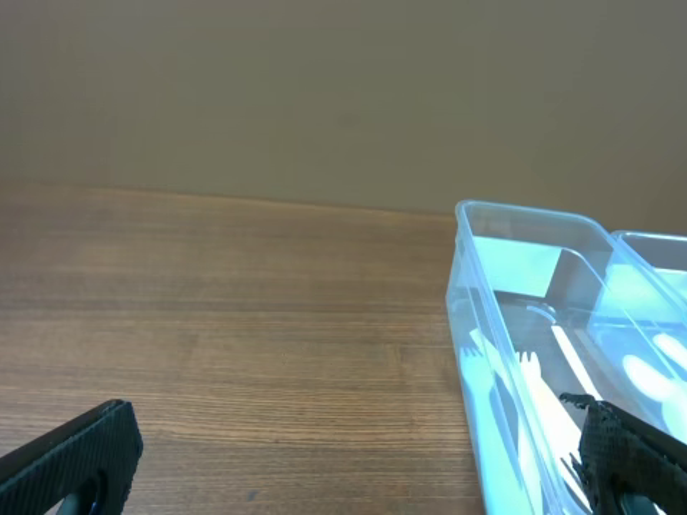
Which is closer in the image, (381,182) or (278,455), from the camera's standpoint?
(278,455)

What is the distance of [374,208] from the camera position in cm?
63.0

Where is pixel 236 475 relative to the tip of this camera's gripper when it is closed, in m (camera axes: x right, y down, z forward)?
(-0.064, 0.093, 0.175)

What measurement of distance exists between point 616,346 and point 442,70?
354 millimetres

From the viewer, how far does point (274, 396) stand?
0.325 metres

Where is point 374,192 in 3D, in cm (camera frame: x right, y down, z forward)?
(4.1, -8.6, 61.7)

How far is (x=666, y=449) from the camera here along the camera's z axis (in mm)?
69

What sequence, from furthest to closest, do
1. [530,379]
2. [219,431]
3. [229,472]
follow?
[530,379], [219,431], [229,472]

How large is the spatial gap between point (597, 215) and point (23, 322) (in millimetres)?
680

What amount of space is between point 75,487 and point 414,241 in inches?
19.71

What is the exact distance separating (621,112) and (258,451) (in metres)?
0.580

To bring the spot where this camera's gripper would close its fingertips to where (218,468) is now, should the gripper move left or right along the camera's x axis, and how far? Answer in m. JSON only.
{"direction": "left", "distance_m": 0.076}

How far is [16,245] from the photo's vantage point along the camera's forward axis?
0.463m

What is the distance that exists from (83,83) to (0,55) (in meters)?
0.086

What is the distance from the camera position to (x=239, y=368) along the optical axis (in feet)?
1.135

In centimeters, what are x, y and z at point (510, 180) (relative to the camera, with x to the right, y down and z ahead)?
(22.4, -10.3, 61.4)

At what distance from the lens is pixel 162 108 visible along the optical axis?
55.6 centimetres

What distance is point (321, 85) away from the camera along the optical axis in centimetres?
54.6

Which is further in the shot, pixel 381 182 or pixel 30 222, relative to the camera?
pixel 381 182

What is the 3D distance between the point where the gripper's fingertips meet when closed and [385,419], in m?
0.236

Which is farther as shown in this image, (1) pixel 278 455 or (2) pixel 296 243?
(2) pixel 296 243

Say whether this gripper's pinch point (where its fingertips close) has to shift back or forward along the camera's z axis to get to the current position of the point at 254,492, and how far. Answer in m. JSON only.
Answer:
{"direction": "forward", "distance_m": 0.167}

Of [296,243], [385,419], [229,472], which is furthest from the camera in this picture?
[296,243]

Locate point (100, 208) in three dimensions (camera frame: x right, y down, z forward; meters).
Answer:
(-0.281, -0.057, 0.549)

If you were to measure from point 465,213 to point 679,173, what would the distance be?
1.363 feet

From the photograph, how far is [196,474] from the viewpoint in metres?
0.269

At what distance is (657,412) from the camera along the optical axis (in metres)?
0.337
